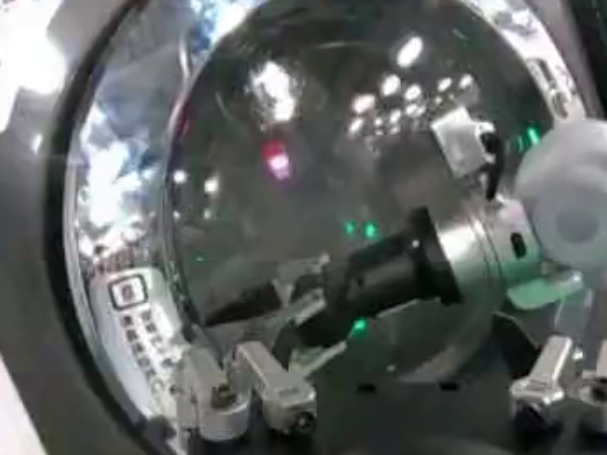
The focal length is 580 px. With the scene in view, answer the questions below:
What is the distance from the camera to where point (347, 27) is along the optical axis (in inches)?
21.36

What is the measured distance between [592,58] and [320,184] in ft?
1.39

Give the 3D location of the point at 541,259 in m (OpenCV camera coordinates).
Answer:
(0.152, 0.021, 0.353)

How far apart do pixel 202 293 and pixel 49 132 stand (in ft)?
0.59

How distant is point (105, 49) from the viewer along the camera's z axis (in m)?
0.49

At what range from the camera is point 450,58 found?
1.794ft

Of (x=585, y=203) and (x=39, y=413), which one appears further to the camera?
(x=39, y=413)

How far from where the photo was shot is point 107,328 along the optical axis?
19.74 inches

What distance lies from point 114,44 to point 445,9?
30.1cm

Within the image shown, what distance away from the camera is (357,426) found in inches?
5.53

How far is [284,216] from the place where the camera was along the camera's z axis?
544 millimetres

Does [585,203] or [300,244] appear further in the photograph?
[300,244]

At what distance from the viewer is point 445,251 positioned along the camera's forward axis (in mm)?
360

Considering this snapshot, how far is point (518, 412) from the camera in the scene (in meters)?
0.14

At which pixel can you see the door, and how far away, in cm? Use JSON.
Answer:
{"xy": [320, 130], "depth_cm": 54.9}

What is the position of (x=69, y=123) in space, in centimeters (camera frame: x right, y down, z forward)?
(-18.6, -8.4, 48.5)

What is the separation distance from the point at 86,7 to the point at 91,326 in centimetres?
26.0
